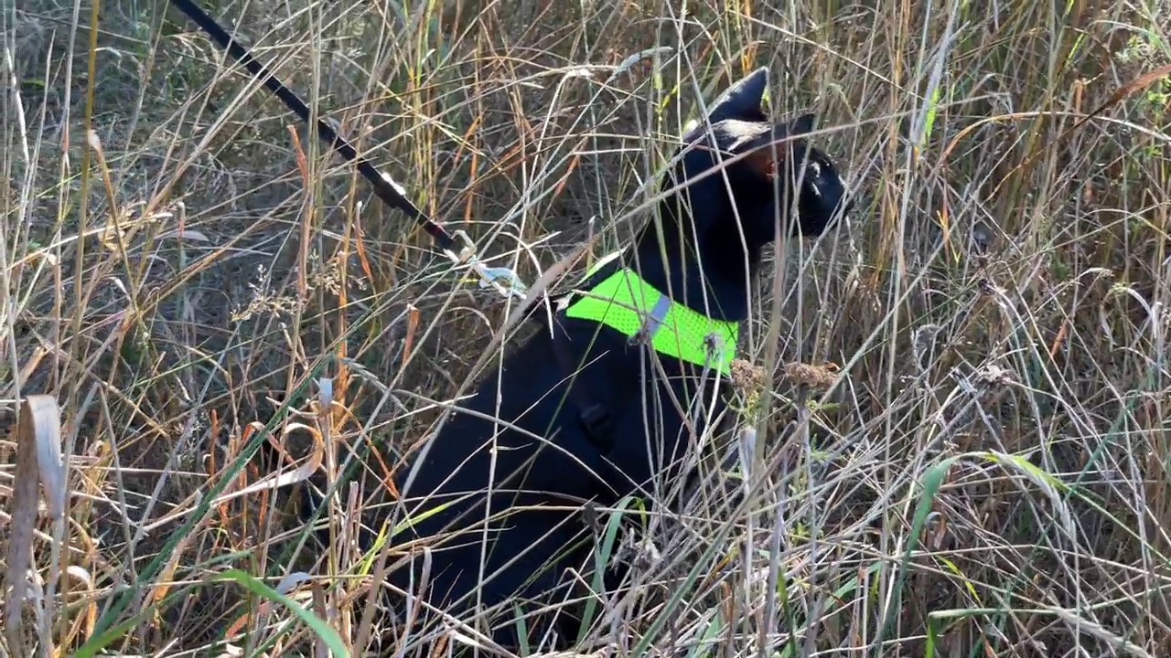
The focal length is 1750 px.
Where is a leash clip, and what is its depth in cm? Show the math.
Position in the image: (488, 273)
Edges: (455, 234), (523, 296)
Size in pixels = sqrt((523 - 455)**2 + (296 - 234)**2) = 92 px
Real size ~ 6.2 cm
Depth = focal length * real size / size in pixels = 1750 * 6.2 / 92 = 117.9 cm
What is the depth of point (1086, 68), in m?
1.472
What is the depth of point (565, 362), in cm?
129.5
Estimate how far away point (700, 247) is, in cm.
134.6
